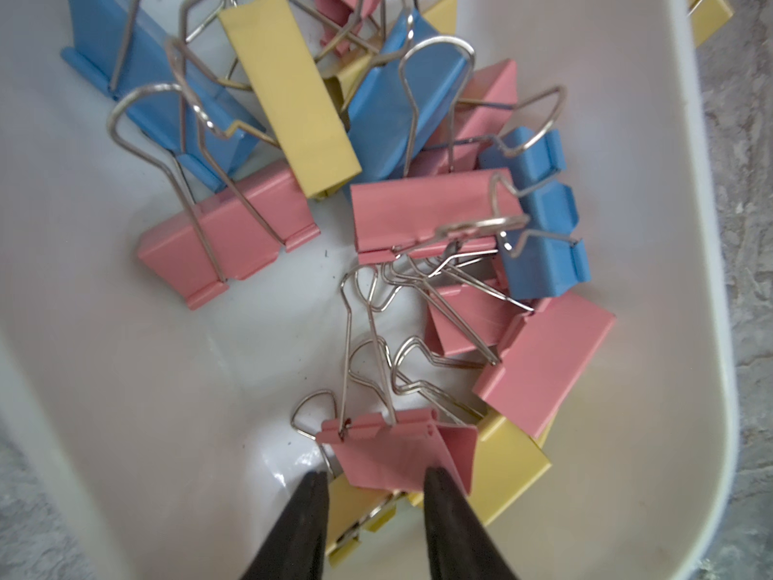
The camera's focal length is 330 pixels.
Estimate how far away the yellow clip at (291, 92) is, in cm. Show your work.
True size ≈ 1.9 cm
Edges: (262, 106), (321, 79)
Size in pixels = √((321 − 262)² + (106 − 79)²) = 65 px
Distance from the camera = focal length × true size / size in pixels = 330 × 1.9 / 65 = 9.6 cm
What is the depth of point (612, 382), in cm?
12.4
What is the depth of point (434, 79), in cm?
9.0
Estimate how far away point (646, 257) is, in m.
0.10
